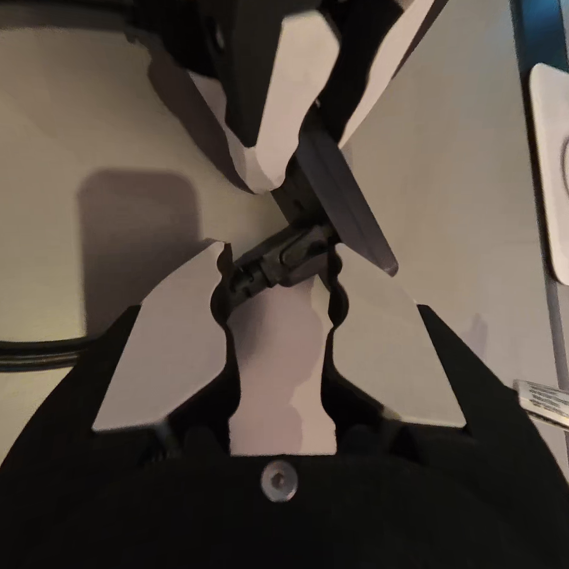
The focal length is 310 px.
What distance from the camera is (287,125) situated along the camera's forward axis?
10.3 centimetres

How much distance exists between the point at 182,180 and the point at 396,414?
0.130 metres

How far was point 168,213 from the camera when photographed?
0.142m

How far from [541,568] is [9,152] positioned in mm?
179

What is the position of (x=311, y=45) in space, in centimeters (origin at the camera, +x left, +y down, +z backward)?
(-0.7, -6.4, -7.9)

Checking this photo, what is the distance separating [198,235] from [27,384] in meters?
0.087

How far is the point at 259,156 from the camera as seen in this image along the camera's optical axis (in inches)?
4.29

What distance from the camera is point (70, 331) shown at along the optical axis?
125 mm

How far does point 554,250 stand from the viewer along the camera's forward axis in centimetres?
30.4

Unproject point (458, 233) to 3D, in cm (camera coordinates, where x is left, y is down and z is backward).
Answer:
(-13.6, -4.1, -24.1)

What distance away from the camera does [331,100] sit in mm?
129

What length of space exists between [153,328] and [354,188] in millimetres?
106

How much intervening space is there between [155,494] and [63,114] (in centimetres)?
14.3

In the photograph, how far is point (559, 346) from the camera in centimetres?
31.3

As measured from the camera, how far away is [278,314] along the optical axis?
0.168 meters

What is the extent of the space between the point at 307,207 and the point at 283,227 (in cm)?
2.7

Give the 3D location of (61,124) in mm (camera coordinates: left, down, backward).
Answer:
(91, -66, -122)

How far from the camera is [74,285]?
12.5cm
